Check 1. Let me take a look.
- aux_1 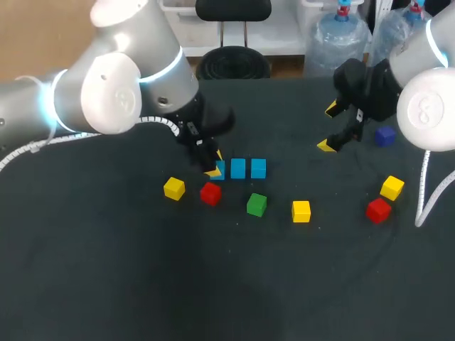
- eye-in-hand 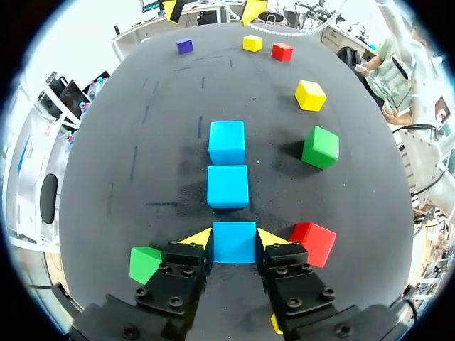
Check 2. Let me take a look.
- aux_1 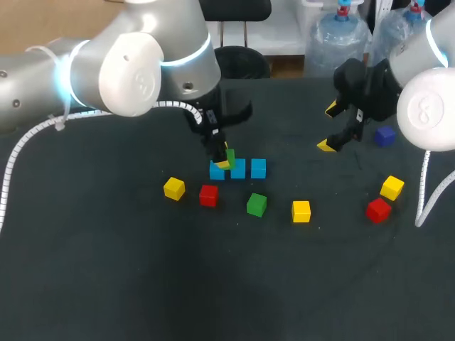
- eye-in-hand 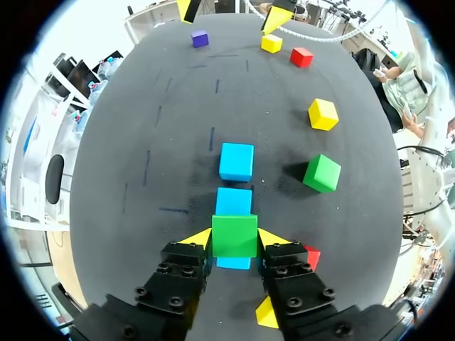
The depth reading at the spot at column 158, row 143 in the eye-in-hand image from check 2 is one hundred seventy-five millimetres.
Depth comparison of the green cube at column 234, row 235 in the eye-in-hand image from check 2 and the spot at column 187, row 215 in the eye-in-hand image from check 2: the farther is the spot at column 187, row 215 in the eye-in-hand image from check 2.
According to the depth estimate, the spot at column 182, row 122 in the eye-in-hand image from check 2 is one hundred eighty-one millimetres from the camera.
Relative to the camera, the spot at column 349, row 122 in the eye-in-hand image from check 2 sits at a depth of one hundred eighty millimetres.
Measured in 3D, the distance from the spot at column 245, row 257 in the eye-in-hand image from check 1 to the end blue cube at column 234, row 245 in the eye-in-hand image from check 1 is twelve millimetres.
